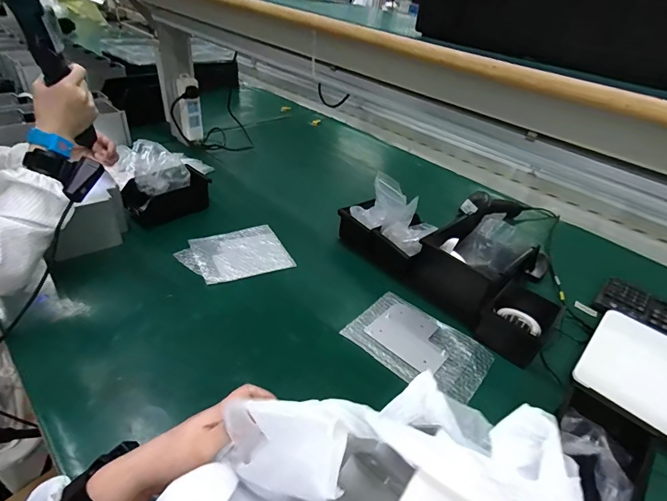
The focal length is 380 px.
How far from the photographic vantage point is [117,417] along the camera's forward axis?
49.6 centimetres

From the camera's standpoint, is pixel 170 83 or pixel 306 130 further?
pixel 306 130

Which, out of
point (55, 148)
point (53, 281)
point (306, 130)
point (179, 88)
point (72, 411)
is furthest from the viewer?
point (306, 130)

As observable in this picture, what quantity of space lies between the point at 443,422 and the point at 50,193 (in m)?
0.632

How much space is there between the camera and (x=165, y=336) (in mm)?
613

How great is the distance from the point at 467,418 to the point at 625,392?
408mm

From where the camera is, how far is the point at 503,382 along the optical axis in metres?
0.605

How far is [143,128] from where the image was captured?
4.227 ft

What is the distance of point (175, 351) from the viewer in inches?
23.27

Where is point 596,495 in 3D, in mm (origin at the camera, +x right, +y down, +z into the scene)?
(311, 290, 447)

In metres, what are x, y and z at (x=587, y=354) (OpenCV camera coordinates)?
(0.433, 0.179, 0.653)

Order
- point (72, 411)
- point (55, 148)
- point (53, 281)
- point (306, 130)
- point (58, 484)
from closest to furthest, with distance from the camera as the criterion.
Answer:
point (58, 484), point (72, 411), point (55, 148), point (53, 281), point (306, 130)

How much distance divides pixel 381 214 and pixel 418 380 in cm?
47.5

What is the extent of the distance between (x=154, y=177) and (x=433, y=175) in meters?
0.973

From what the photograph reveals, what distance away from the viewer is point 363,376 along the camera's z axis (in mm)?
569

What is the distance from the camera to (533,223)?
105.3 cm

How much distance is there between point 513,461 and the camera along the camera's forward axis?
0.895 ft

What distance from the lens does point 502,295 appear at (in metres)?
0.679

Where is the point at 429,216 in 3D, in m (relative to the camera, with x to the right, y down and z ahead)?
(0.362, -0.125, 1.443)

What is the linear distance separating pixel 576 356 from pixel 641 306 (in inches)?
10.04

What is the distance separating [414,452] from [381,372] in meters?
0.338

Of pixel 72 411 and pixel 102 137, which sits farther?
pixel 102 137

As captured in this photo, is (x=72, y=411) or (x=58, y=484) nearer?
(x=58, y=484)
